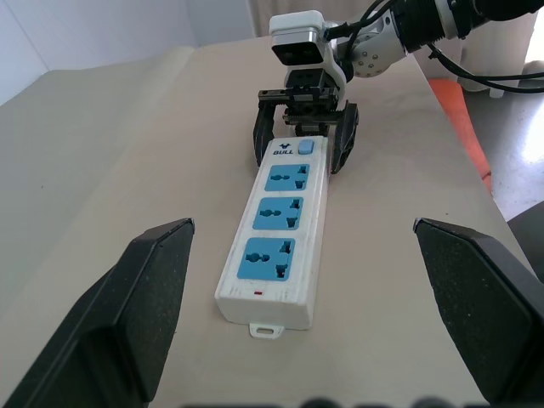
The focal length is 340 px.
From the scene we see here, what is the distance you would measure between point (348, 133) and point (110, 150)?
0.331 meters

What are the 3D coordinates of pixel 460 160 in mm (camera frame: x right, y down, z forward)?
(165, -41, 294)

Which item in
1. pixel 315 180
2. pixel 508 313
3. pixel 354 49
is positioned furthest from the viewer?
pixel 354 49

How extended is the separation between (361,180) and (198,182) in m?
0.167

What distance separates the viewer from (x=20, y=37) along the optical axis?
0.726 m

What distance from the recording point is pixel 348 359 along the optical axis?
0.626 ft

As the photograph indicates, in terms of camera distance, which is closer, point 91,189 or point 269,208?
point 269,208

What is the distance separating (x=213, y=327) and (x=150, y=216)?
148 millimetres

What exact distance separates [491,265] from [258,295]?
0.484ft

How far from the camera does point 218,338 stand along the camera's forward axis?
21.7 centimetres

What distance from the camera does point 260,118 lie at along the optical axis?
13.20 inches

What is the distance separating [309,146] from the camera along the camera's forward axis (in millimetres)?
294

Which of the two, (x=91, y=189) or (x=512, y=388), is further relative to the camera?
(x=91, y=189)

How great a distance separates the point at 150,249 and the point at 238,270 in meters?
0.144

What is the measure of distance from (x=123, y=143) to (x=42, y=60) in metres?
0.520

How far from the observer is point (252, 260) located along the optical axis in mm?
222

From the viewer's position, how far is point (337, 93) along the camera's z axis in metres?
0.335

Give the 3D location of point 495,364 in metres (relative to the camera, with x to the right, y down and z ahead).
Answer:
(0.045, 0.032, 0.068)

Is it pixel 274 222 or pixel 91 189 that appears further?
pixel 91 189

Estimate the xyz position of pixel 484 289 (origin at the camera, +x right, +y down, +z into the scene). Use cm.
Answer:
(4.5, 1.8, 7.0)

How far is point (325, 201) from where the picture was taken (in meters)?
0.278

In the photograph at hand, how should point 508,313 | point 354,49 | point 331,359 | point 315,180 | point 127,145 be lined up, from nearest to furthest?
point 508,313 → point 331,359 → point 315,180 → point 354,49 → point 127,145

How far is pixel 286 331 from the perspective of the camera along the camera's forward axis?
213 mm
